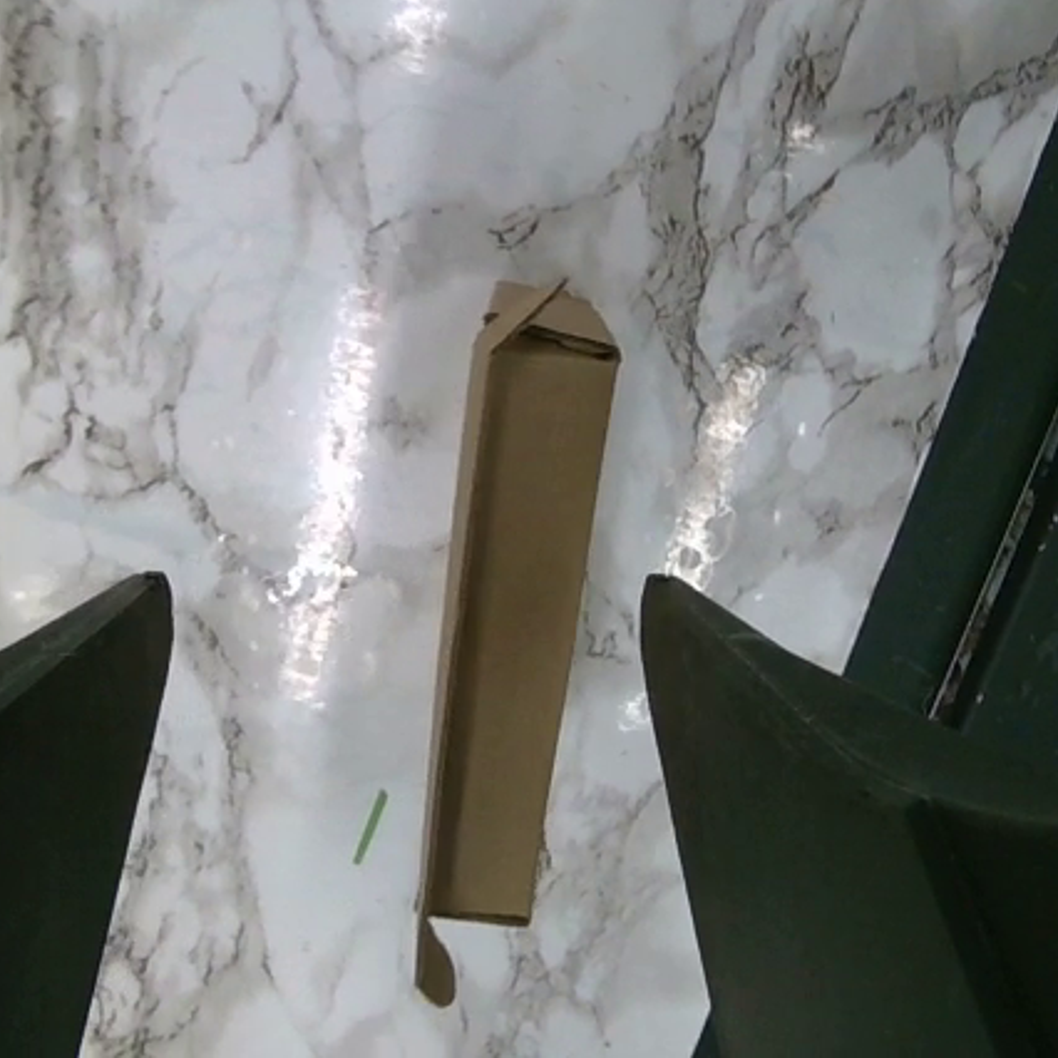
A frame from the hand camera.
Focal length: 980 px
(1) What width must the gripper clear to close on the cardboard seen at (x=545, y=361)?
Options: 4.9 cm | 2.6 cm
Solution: 2.6 cm
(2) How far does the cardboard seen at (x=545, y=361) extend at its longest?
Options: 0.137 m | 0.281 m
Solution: 0.137 m
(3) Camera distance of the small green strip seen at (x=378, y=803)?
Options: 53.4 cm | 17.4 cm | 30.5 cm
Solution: 30.5 cm
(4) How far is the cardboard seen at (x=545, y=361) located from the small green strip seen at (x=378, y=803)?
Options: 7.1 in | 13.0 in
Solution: 7.1 in
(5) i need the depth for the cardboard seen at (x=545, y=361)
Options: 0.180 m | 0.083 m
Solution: 0.180 m
